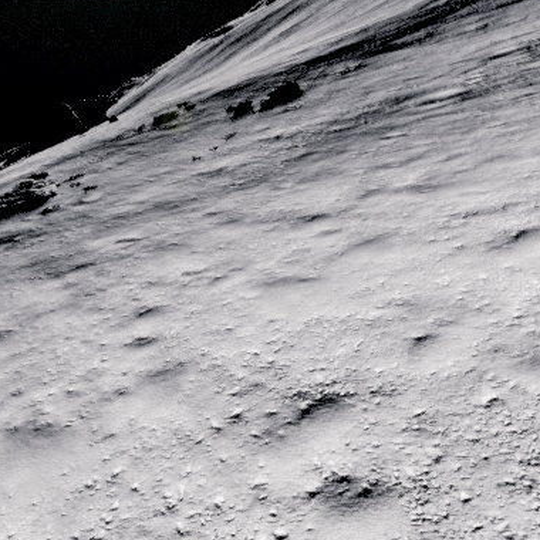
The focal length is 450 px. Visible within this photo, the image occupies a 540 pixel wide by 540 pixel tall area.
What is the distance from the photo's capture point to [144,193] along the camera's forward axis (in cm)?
1643

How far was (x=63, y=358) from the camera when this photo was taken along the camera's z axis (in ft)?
23.8

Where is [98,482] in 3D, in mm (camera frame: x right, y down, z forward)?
(-1746, 2111, 4675)

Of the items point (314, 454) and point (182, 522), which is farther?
point (314, 454)

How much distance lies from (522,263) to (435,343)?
1.93m

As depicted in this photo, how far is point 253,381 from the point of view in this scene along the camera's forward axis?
5.53m

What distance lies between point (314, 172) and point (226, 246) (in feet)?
15.5

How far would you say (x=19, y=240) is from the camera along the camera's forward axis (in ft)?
48.7

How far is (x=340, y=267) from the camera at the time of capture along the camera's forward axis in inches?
302

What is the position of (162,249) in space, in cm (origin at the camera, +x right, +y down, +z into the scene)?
(-262, -52, 1075)

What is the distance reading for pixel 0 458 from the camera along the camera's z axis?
5366mm

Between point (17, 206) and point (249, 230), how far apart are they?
13.7 metres

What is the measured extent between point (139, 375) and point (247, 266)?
10.7ft

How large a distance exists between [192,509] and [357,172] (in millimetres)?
9887

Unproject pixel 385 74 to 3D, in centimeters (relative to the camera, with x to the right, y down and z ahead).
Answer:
(567, -979, 2266)

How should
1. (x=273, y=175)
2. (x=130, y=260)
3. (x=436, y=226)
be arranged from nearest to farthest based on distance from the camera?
1. (x=436, y=226)
2. (x=130, y=260)
3. (x=273, y=175)

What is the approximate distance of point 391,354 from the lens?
5385 millimetres

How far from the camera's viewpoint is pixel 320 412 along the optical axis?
4839mm

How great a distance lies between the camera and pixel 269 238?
980 centimetres

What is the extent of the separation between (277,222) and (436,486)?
7293mm

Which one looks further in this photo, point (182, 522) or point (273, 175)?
point (273, 175)

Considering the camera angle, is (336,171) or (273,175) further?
(273,175)

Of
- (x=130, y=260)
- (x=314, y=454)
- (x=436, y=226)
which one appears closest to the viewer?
(x=314, y=454)
